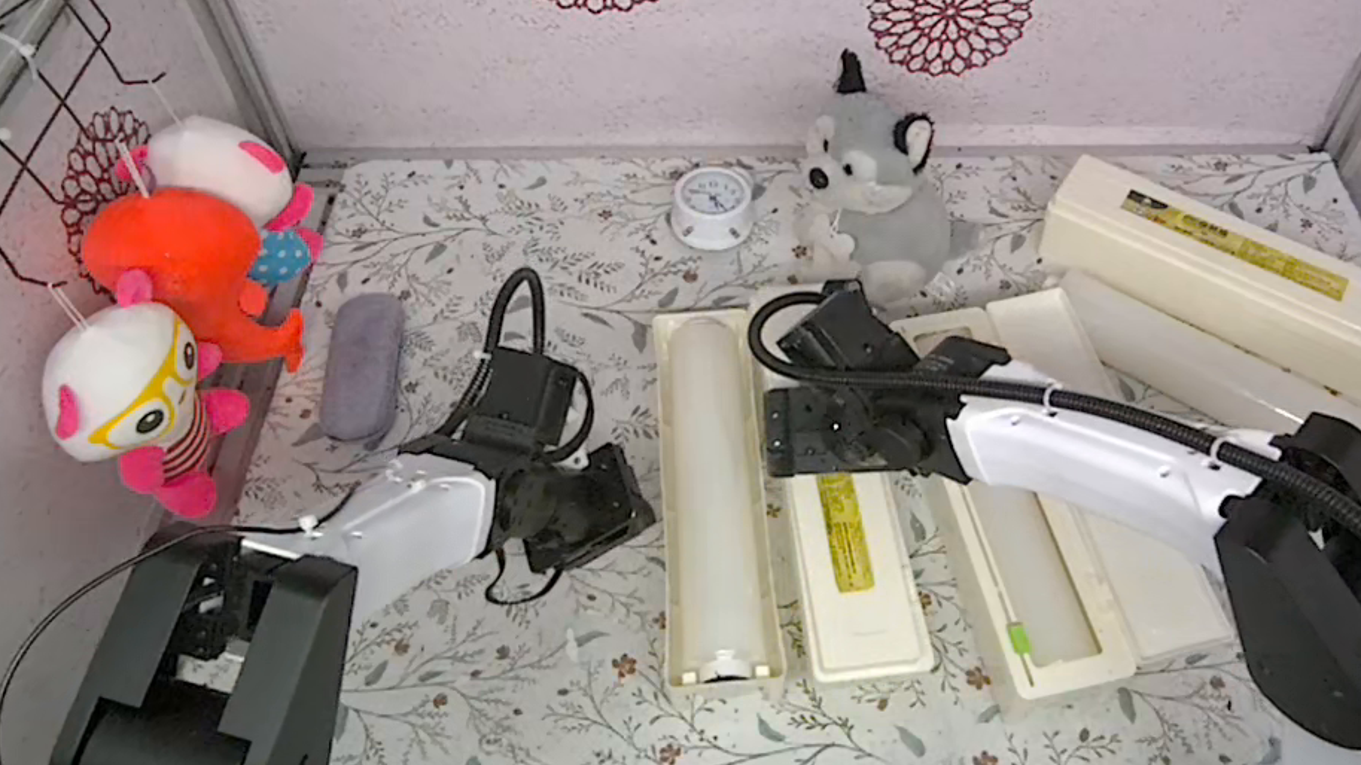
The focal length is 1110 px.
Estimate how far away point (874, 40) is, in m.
1.181
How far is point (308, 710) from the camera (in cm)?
46.8
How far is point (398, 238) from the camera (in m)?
1.178
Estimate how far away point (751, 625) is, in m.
0.850
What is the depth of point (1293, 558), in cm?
48.0
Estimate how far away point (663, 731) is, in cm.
84.9
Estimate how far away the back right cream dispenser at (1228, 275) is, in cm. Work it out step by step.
Edge pixels: (1207, 326), (1248, 224)
Real size ≈ 10.5 cm
Apparent size = √((1248 - 1207)² + (326 - 224)²) = 110 px
Depth = focal length × real size / apparent size = 1110 × 10.5 / 110 = 106.0 cm
